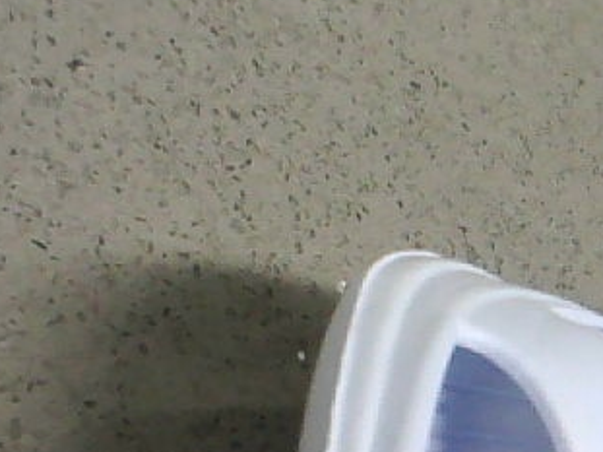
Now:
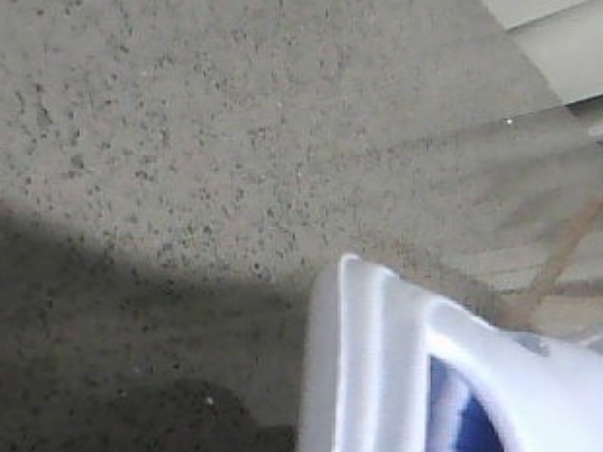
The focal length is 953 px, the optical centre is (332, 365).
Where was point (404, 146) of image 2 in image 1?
out of view
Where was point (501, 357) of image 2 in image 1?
moved
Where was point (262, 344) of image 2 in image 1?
out of view
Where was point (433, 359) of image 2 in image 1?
moved
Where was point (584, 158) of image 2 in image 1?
out of view
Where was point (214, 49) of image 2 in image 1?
out of view
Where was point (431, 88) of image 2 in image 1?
out of view
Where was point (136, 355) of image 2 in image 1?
out of view
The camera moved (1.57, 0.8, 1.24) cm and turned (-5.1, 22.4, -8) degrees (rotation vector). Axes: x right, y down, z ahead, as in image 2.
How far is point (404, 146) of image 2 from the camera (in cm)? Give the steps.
In image 1: out of view, so can't triangulate
Depth by eye ≈ 50.2 cm
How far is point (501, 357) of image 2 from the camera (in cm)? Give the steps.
In image 1: it moved, so can't triangulate
Depth by eye ≈ 13.7 cm
